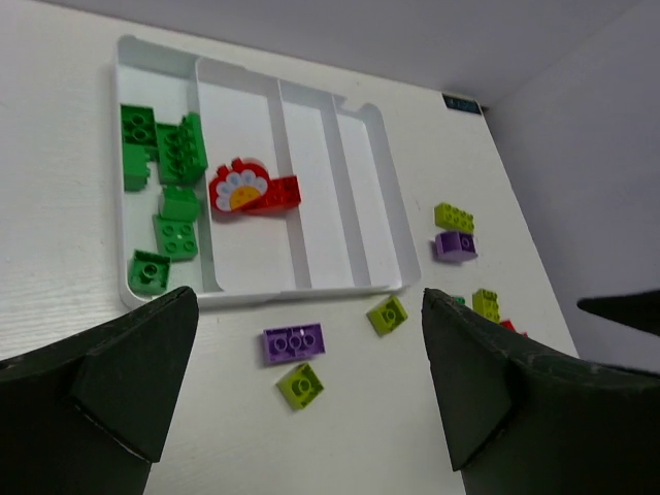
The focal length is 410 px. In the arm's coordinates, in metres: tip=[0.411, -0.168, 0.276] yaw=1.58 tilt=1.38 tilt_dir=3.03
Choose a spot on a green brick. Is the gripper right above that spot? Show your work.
Green brick: at (301, 386)
Going straight down, the gripper lands at: (160, 383)
Error right in the image ≈ 0.133 m
Error up in the image ≈ 0.007 m
Image right, in the arm's axes = (cos(yaw), sin(yaw)) = (cos(1.58), sin(1.58)) = (-0.009, 1.000)
Image up, in the arm's axes = (-sin(yaw), cos(yaw)) = (-1.000, -0.009)
Move = error right * image right + error up * image up = 0.133 * (-0.009, 1.000) + 0.007 * (-1.000, -0.009) = (-0.008, 0.133) m
Goal = tip + move = (0.411, -0.168) + (-0.008, 0.133) = (0.403, -0.035) m
Distance to move = sqrt((-0.008)^2 + 0.133^2) = 0.133 m
Lined up (within 0.02 m)? 0.133 >= 0.02, so no
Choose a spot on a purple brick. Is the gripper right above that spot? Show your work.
Purple brick: at (292, 342)
Going straight down, the gripper lands at: (160, 383)
Error right in the image ≈ 0.118 m
Error up in the image ≈ 0.048 m
Image right, in the arm's axes = (cos(yaw), sin(yaw)) = (cos(1.58), sin(1.58)) = (-0.009, 1.000)
Image up, in the arm's axes = (-sin(yaw), cos(yaw)) = (-1.000, -0.009)
Move = error right * image right + error up * image up = 0.118 * (-0.009, 1.000) + 0.048 * (-1.000, -0.009) = (-0.049, 0.118) m
Goal = tip + move = (0.411, -0.168) + (-0.049, 0.118) = (0.362, -0.050) m
Distance to move = sqrt((-0.049)^2 + 0.118^2) = 0.128 m
Lined up (within 0.02 m)? 0.128 >= 0.02, so no
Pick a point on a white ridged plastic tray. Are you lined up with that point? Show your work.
White ridged plastic tray: at (344, 244)
Going straight down, the gripper lands at: (160, 383)
Error right in the image ≈ 0.186 m
Error up in the image ≈ 0.177 m
Image right, in the arm's axes = (cos(yaw), sin(yaw)) = (cos(1.58), sin(1.58)) = (-0.009, 1.000)
Image up, in the arm's axes = (-sin(yaw), cos(yaw)) = (-1.000, -0.009)
Move = error right * image right + error up * image up = 0.186 * (-0.009, 1.000) + 0.177 * (-1.000, -0.009) = (-0.179, 0.184) m
Goal = tip + move = (0.411, -0.168) + (-0.179, 0.184) = (0.232, 0.016) m
Distance to move = sqrt((-0.179)^2 + 0.184^2) = 0.257 m
Lined up (within 0.02 m)? 0.257 >= 0.02, so no
